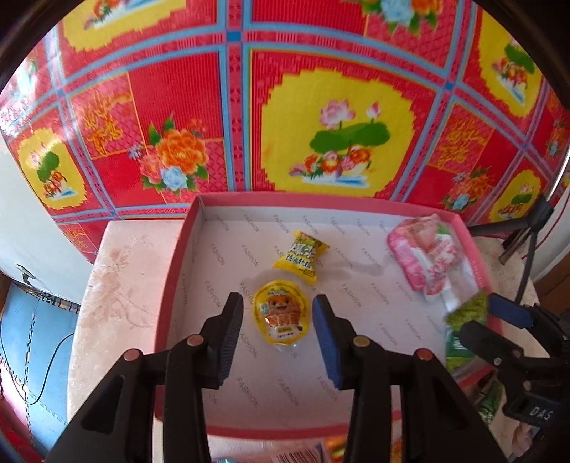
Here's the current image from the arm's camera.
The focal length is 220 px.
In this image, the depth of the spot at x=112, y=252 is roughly 6.6 inches.
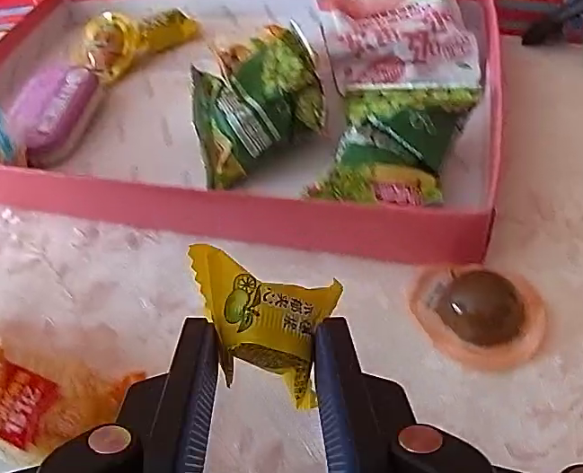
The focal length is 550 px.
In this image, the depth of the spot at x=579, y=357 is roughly 6.3 inches.
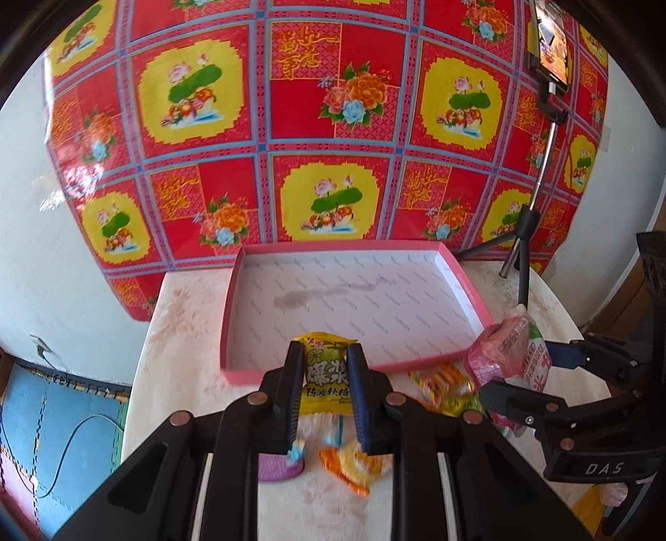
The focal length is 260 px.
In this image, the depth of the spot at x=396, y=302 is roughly 11.5 inches.
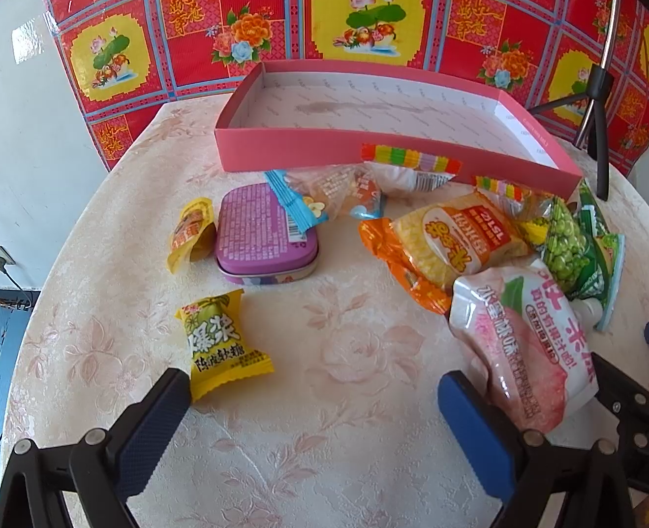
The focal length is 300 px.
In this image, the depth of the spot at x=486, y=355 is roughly 3.7 inches.
